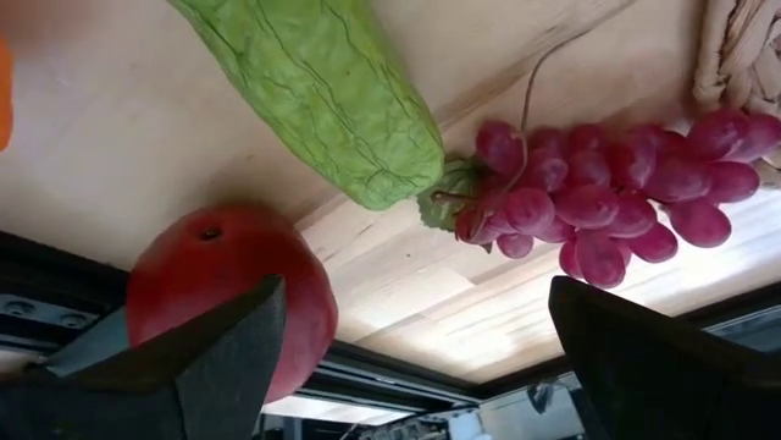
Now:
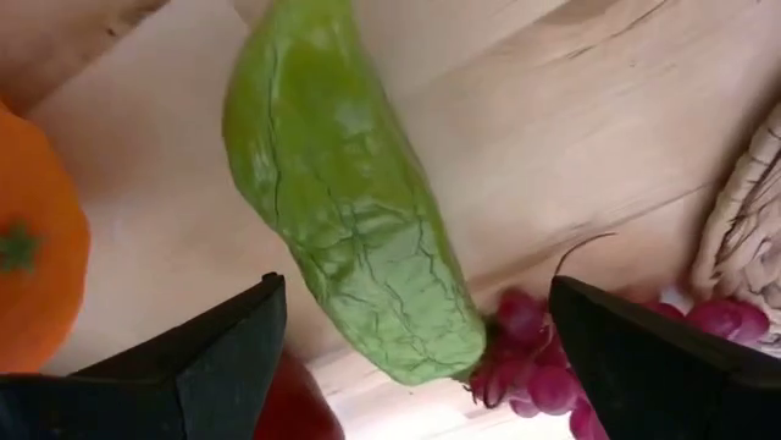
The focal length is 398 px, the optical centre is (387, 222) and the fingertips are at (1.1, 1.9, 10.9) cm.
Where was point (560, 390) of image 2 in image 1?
[533, 206]
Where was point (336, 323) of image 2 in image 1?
[272, 125]
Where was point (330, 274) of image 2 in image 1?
[239, 50]
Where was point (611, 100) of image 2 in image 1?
out of view
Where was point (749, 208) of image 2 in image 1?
out of view
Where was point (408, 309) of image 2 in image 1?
[339, 99]
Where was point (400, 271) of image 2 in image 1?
[312, 41]
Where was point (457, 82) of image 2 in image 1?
out of view
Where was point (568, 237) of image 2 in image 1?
[541, 45]
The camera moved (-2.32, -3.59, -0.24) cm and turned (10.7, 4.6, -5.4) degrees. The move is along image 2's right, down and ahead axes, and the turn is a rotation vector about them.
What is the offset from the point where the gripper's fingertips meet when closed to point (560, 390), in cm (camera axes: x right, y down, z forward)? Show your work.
Same point in image 1: (533, 206)
Lens distortion: small
Without the rotation = (533, 206) rotated by (-10.7, -4.6, 5.4) degrees = (497, 292)
Disparity in y = 292 - 390 = -98 px
Pixels from centre = 292 - 222 = 70 px
Depth = (focal length · move down - pixels from centre · move ahead) / disparity = (398 · (-3.59) - 70 · (-0.24)) / (-98) = (-1428.82 - (-16.8)) / (-98) = -1412.02 / (-98) = 14.4 cm
Right of the camera = (x - centre x) · depth / focal length = (560 - 387) · 14.4 / 398 = 6.3 cm
Down from the camera = (y - centre y) · depth / focal length = (390 - 222) · 14.4 / 398 = 6.1 cm
Offset = (right, down, depth) - fingertips = (6.3, 6.1, 14.4) - (1.1, 1.9, 10.9) = (5.2, 4.2, 3.5) cm
Between the fingers? no
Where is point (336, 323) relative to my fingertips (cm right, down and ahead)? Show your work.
Same point in image 1: (272, 125)
Lens distortion: small
Without the rotation = (272, 125) rotated by (-10.7, -4.6, 5.4) degrees = (247, 188)
Disparity in y = 188 - 323 = -135 px
Pixels from centre = 188 - 222 = -34 px
Depth = (focal length · move down - pixels from centre · move ahead) / disparity = (398 · (-3.59) - (-34) · (-0.24)) / (-135) = (-1428.82 - 8.16) / (-135) = -1436.98 / (-135) = 10.6 cm
Right of the camera = (x - centre x) · depth / focal length = (336 - 387) · 10.6 / 398 = -1.4 cm
Down from the camera = (y - centre y) · depth / focal length = (323 - 222) · 10.6 / 398 = 2.7 cm
Offset = (right, down, depth) - fingertips = (-1.4, 2.7, 10.6) - (1.1, 1.9, 10.9) = (-2.5, 0.8, -0.3) cm
Between the fingers? maybe
